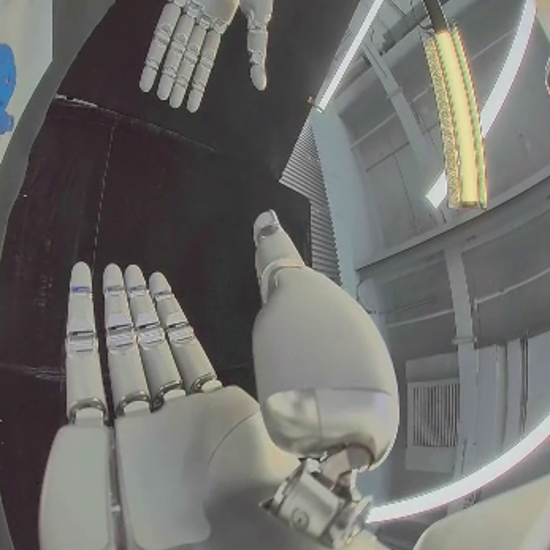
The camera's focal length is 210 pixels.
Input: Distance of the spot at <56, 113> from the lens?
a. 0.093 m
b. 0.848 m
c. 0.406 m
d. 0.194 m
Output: c
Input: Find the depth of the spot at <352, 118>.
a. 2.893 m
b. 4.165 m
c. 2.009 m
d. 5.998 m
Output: a
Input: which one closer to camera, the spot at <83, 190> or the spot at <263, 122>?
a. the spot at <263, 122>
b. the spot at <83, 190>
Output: b
